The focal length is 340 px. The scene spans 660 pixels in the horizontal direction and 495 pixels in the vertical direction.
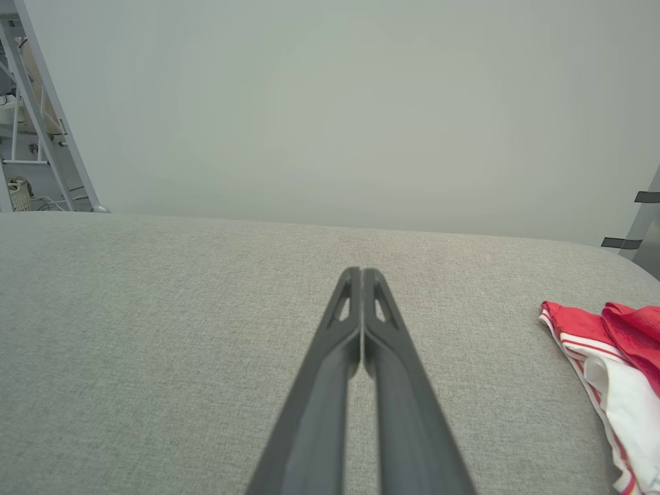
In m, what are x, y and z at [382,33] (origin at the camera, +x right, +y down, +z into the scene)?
(0.083, -0.339, 0.524)

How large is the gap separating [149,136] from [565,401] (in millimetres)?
846

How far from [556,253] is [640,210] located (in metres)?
0.281

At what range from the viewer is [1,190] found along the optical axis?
3.908ft

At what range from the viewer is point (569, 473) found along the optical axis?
196mm

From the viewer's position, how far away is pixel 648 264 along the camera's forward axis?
1183 mm

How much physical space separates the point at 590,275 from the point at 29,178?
2730 millimetres

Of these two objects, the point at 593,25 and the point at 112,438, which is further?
the point at 593,25

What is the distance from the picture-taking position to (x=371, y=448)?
0.215m

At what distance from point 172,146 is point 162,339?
57.6cm

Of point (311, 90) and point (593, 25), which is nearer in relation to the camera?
point (593, 25)

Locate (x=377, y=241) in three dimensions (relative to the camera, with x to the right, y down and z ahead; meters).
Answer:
(0.065, -0.007, 0.457)

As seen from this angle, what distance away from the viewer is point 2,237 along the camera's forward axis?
0.485 meters

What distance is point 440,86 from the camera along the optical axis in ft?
1.778

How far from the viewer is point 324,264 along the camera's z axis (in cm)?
39.8

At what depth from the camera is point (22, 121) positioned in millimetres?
2381

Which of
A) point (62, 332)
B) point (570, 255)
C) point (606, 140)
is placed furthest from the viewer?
point (606, 140)

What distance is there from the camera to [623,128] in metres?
0.495

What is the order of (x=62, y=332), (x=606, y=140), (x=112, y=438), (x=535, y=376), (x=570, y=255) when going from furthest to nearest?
(x=606, y=140), (x=570, y=255), (x=62, y=332), (x=535, y=376), (x=112, y=438)

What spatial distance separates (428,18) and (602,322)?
0.476m

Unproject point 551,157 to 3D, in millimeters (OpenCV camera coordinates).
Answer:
(375, -154, 548)

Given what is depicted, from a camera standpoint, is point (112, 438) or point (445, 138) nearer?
point (112, 438)

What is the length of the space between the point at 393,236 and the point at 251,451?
0.324 m
